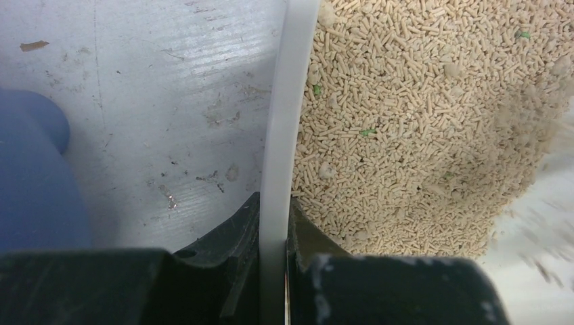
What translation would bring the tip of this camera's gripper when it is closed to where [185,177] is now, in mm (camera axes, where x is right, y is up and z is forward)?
(-51, 11, 15)

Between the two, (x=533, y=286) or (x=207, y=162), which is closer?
(x=207, y=162)

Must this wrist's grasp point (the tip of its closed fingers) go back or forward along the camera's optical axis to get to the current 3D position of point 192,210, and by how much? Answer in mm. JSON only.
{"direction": "forward", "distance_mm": 21}

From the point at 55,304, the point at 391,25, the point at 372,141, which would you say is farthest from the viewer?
the point at 372,141

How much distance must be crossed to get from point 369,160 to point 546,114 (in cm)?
12.0

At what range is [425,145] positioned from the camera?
0.164 m

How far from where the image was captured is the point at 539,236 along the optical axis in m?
0.208

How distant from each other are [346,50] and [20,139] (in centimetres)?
13.7

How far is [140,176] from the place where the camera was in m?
0.161

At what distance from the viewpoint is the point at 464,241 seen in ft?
0.647

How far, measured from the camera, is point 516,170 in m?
0.188

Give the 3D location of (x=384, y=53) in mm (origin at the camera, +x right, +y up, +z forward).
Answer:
(47, 54, 138)

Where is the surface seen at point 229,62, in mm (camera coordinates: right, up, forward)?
(-29, 53, 151)

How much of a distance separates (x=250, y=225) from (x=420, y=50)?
0.118m

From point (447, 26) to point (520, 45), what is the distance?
0.165ft

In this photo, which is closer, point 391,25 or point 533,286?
point 391,25

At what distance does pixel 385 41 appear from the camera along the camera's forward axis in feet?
0.447

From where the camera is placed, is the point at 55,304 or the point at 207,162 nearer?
the point at 55,304

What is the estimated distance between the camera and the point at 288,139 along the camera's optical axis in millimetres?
90

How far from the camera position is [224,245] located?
82mm

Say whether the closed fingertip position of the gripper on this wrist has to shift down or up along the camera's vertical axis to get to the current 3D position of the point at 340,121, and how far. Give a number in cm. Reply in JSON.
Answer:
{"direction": "up", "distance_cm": 3.9}

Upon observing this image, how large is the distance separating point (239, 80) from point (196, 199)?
0.071 meters

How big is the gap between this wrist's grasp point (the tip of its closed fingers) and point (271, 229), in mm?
54

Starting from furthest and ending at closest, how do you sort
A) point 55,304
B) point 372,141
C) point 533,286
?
1. point 533,286
2. point 372,141
3. point 55,304

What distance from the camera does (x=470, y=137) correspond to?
169 mm

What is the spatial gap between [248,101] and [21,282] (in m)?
0.135

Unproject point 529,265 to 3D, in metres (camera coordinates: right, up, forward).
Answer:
(0.181, -0.073, 0.214)
